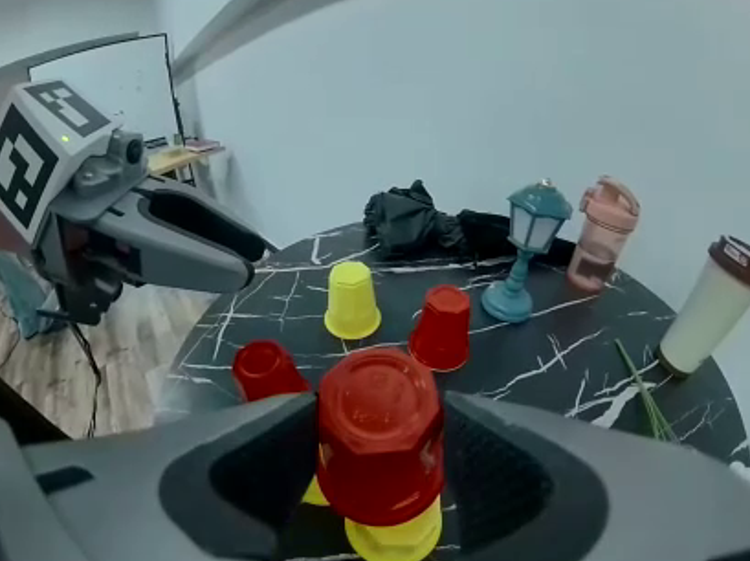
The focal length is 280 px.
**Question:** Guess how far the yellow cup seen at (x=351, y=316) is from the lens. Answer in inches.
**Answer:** Estimated at 12.9 in.

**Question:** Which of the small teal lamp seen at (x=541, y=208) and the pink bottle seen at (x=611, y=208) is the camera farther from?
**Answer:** The pink bottle is more distant.

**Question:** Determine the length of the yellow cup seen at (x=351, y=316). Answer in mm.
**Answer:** I make the yellow cup seen at (x=351, y=316) about 97 mm.

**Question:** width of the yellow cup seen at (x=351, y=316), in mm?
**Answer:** Something like 55 mm.

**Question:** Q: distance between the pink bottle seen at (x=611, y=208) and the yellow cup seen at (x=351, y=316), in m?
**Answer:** 0.428 m or so.

